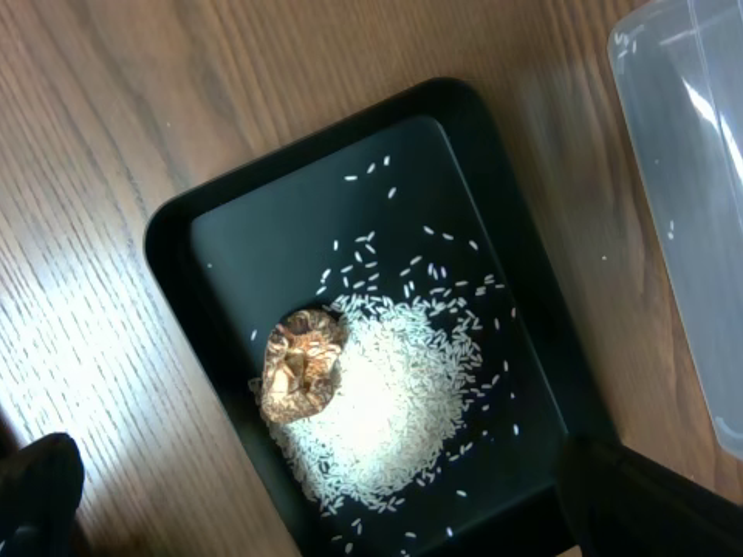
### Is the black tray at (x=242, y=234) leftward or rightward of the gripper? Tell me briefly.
Left!

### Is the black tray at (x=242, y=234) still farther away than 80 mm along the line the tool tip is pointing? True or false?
True.

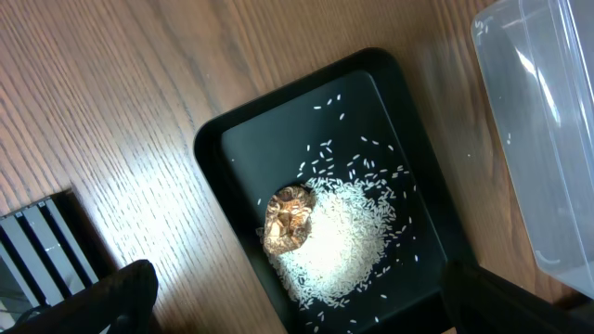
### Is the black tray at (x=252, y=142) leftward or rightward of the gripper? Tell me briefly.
Left!

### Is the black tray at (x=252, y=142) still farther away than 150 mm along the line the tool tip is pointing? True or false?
True.

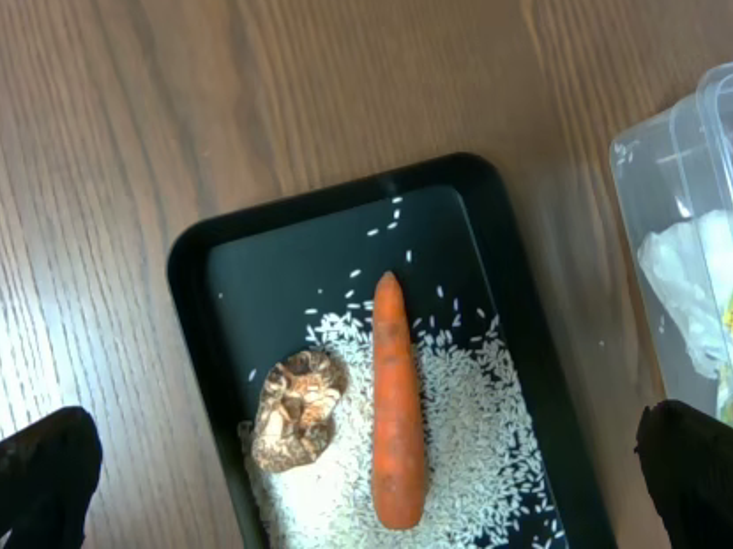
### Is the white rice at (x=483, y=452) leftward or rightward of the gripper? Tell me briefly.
Right!

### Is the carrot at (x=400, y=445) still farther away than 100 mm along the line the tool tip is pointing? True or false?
True.

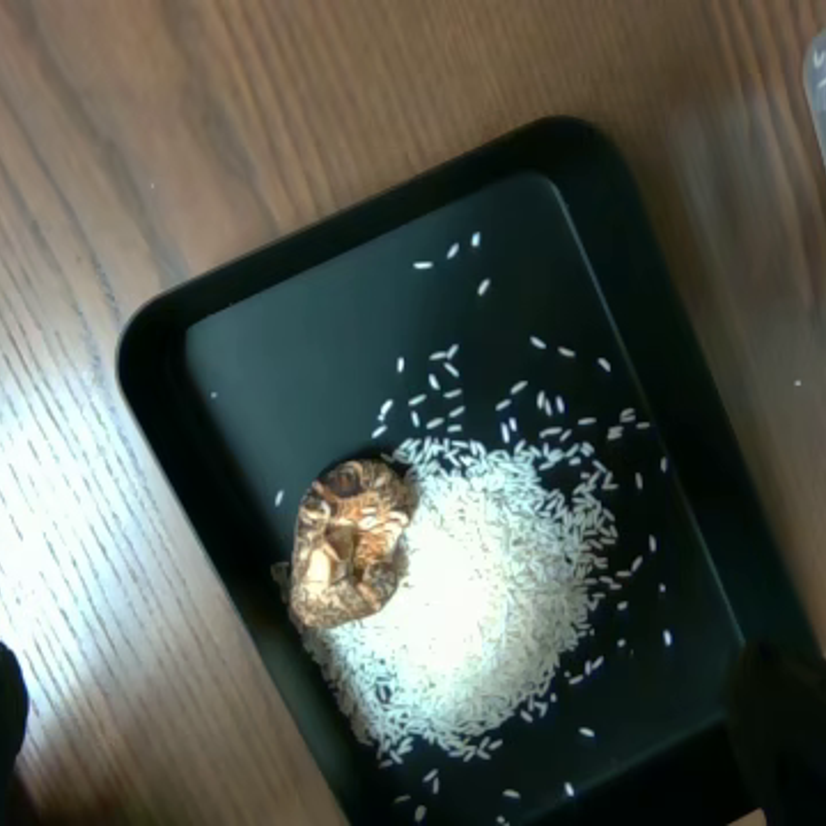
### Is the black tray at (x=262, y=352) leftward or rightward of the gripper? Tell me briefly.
Left!

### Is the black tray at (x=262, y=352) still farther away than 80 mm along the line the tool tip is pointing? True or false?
True.

